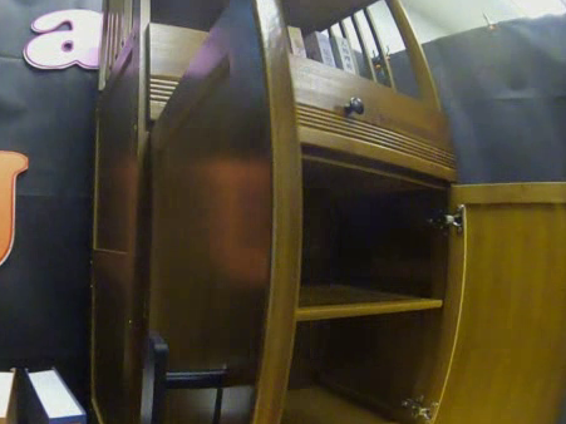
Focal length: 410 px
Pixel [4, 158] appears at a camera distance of 26 inches.
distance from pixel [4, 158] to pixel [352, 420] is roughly 36 inches
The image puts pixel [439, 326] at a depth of 26 inches.
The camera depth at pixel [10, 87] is 27 inches.
